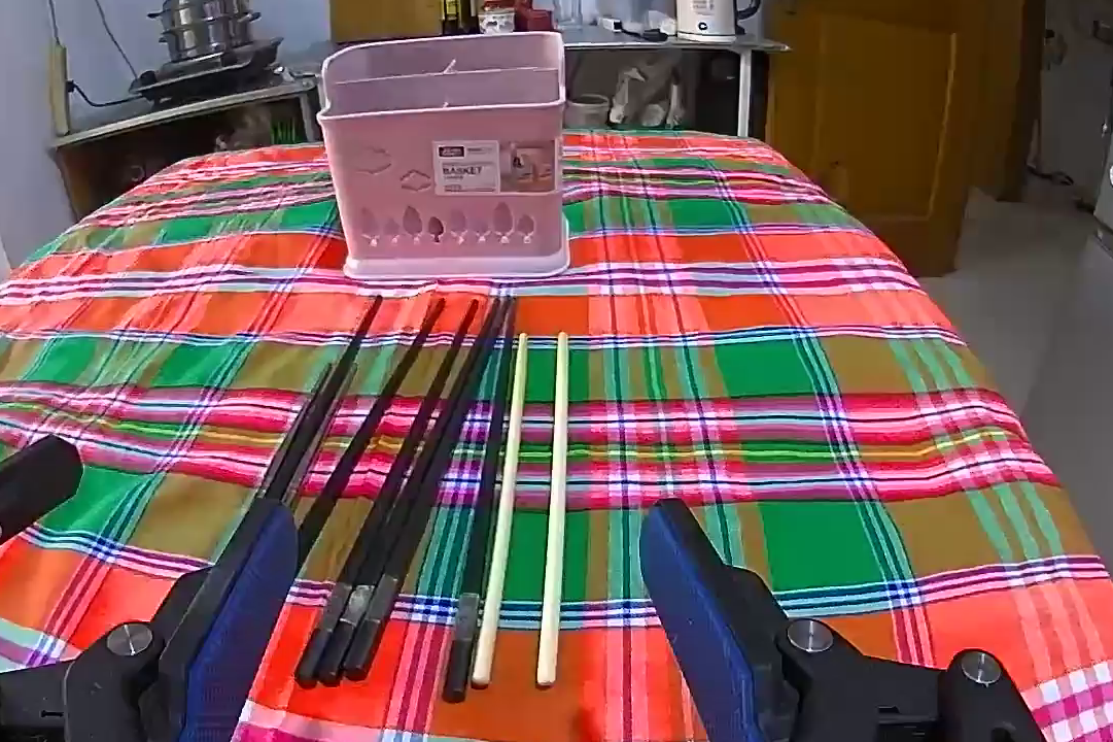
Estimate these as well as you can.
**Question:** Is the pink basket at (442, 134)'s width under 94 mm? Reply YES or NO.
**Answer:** NO.

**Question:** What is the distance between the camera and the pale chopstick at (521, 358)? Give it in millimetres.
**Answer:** 313 mm.

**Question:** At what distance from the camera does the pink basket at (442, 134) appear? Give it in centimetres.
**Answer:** 35.1 cm.

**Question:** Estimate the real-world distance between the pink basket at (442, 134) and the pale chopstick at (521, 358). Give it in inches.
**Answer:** 5.5 in.

